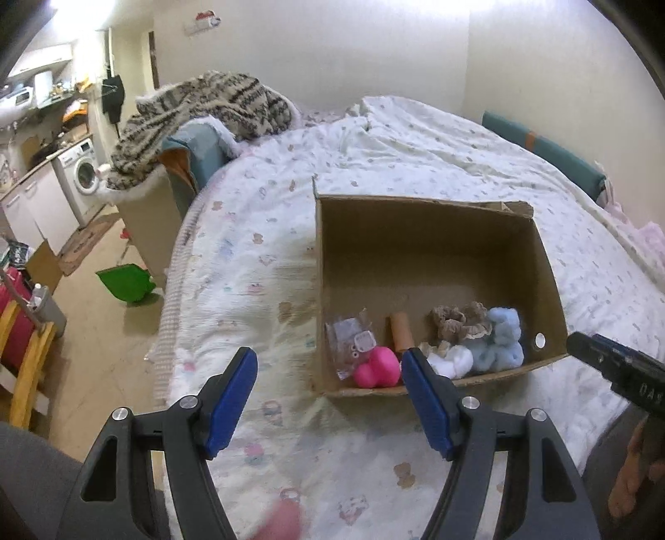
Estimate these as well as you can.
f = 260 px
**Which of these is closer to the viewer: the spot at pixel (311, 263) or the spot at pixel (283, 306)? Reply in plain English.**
The spot at pixel (283, 306) is nearer.

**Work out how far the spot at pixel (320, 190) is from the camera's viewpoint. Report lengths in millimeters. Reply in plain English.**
580 mm from the camera.

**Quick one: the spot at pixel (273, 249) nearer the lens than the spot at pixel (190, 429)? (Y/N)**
N

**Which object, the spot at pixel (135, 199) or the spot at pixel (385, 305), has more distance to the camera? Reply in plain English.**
The spot at pixel (135, 199) is further away.

